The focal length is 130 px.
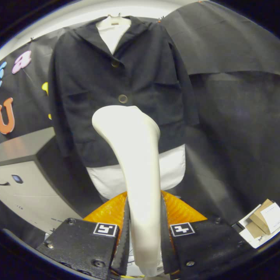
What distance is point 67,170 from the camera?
373 mm

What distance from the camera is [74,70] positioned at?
253 mm

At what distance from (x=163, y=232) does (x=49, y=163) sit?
337mm

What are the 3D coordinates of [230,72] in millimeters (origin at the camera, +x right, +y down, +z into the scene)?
(374, -335, 341)

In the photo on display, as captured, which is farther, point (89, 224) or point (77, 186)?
point (77, 186)

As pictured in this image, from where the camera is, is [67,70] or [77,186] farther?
[77,186]

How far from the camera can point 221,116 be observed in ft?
1.607

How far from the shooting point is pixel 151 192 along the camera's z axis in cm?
11.1

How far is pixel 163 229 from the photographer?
67 mm

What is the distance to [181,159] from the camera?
38.5cm

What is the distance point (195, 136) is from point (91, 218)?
30.51 inches

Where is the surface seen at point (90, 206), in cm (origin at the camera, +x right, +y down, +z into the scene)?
(-24.4, 36.7, 48.6)

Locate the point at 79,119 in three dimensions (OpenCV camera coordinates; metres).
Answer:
(-0.157, -0.060, 0.296)

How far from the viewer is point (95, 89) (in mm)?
285

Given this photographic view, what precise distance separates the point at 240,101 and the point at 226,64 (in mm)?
199

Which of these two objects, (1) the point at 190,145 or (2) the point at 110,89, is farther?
(1) the point at 190,145

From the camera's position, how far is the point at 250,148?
392 millimetres

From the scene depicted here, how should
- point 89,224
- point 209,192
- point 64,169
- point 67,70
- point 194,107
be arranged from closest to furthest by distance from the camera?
1. point 89,224
2. point 67,70
3. point 64,169
4. point 194,107
5. point 209,192

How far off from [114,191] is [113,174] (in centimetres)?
8.8

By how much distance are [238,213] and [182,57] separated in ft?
3.901

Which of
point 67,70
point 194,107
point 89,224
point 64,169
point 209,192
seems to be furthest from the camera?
point 209,192

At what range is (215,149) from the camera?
620mm

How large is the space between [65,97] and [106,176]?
0.956 feet
